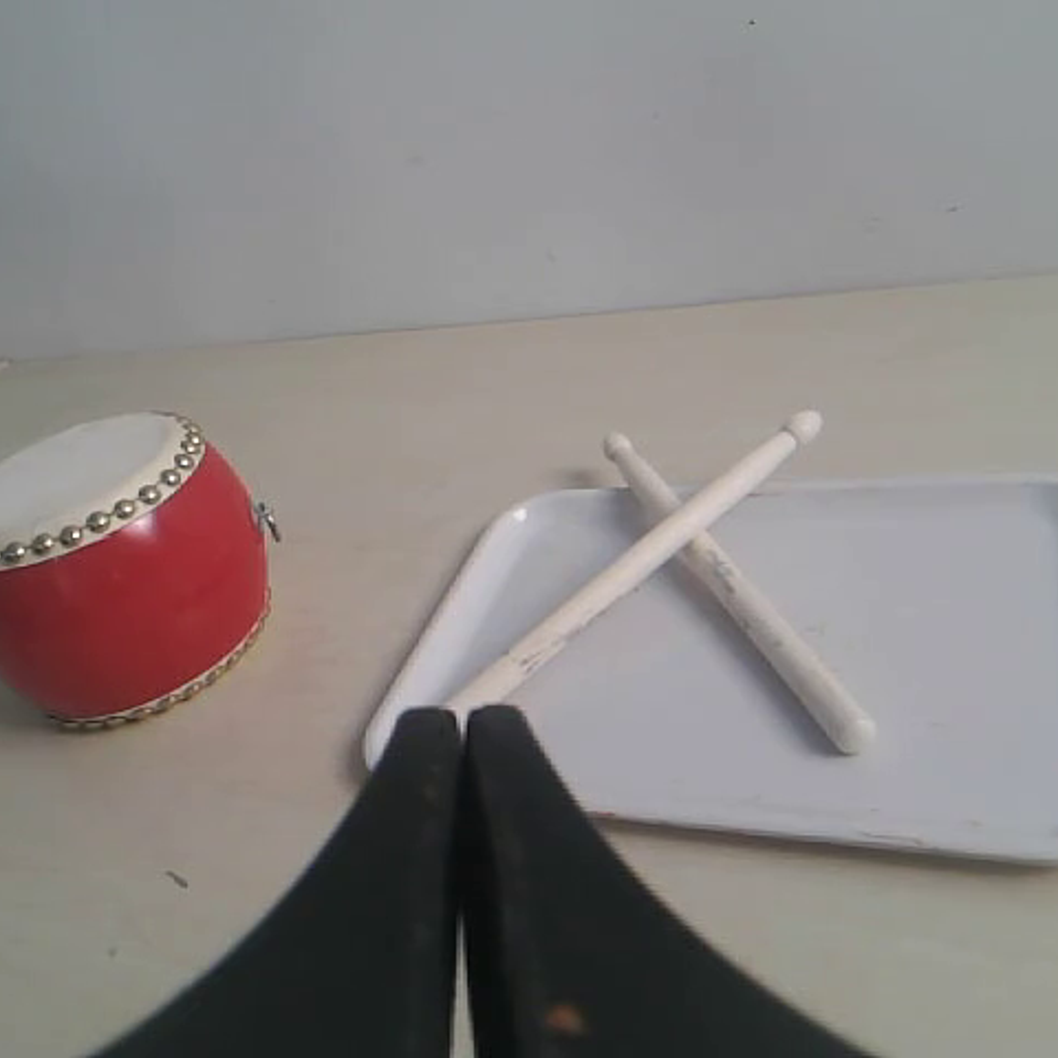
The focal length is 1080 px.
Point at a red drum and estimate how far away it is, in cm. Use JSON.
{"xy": [100, 556], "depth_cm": 43.9}
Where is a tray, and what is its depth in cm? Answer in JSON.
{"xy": [968, 600], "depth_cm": 40.8}
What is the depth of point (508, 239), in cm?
73.1
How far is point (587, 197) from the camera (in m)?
0.69
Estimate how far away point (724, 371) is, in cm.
62.2
